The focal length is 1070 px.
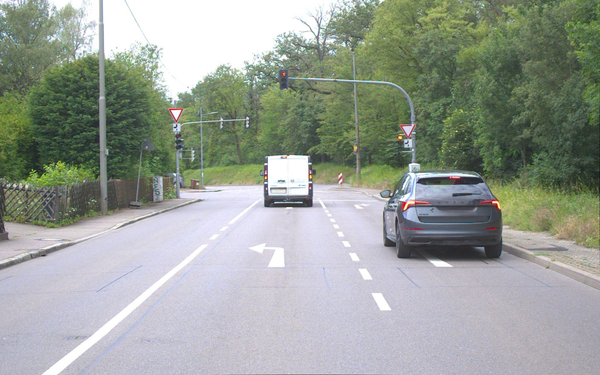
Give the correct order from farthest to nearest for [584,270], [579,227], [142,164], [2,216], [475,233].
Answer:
[142,164], [2,216], [579,227], [475,233], [584,270]

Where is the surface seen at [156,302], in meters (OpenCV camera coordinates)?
(-1.63, 1.35, 12.29)

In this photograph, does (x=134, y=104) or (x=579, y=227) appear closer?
(x=579, y=227)

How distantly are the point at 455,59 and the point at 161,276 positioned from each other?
47809 millimetres

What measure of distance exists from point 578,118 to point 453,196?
24.8 metres

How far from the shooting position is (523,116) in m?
47.9

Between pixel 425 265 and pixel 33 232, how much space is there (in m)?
12.2

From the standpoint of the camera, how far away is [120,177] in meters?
38.3

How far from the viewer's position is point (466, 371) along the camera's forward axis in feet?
26.9

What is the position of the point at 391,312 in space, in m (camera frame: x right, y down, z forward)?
(1.01, 1.37, 11.53)

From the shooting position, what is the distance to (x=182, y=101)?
55151 millimetres

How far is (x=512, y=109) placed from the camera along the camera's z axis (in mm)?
48041

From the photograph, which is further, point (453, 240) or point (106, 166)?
point (106, 166)

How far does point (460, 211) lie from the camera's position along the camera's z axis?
16.7 meters

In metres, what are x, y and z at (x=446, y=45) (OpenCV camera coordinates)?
(8.44, -7.77, 60.75)

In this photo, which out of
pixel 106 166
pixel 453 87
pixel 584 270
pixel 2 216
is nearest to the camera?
pixel 584 270

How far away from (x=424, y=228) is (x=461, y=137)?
41.2 m

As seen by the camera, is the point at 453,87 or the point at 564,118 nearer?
the point at 564,118

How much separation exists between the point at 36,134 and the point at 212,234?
17.2m

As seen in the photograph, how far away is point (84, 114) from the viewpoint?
37.8 meters

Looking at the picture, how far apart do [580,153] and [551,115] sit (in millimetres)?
1979

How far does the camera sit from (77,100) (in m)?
38.1

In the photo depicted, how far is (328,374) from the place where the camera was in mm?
8073
